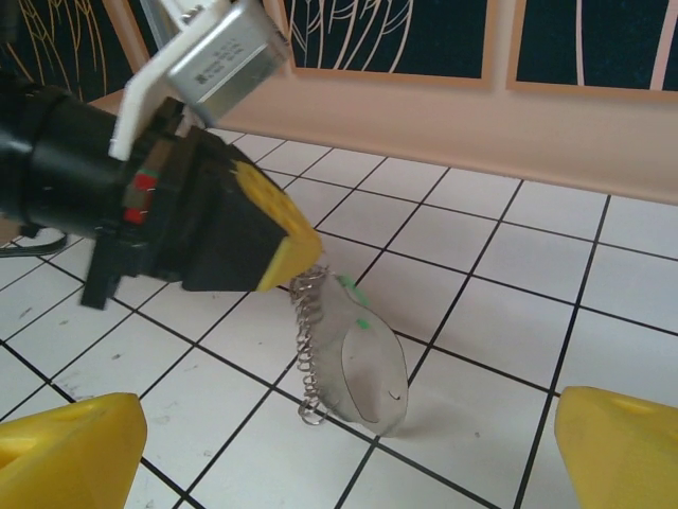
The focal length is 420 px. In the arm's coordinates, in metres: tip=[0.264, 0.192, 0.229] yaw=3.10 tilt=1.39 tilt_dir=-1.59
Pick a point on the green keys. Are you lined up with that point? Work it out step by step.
Green keys: at (360, 323)
Going straight down, the gripper lands: below the image
Offset right in the image ≈ -0.003 m
Offset up in the image ≈ 0.118 m
Image right, in the arm's axes = (cos(yaw), sin(yaw)) = (cos(3.10), sin(3.10)) = (-0.999, 0.042)
Image up, in the arm's axes = (-sin(yaw), cos(yaw)) = (-0.042, -0.999)
Move = offset right × image right + offset up × image up = -0.003 × (-0.999, 0.042) + 0.118 × (-0.042, -0.999) = (-0.002, -0.118) m
New position = tip + move = (0.264, 0.192) + (-0.002, -0.118) = (0.262, 0.074) m
Distance to move = √((-0.002)² + (-0.118)²) = 0.118 m
Lined up (within 0.02 m)? 0.118 ≥ 0.02, so no
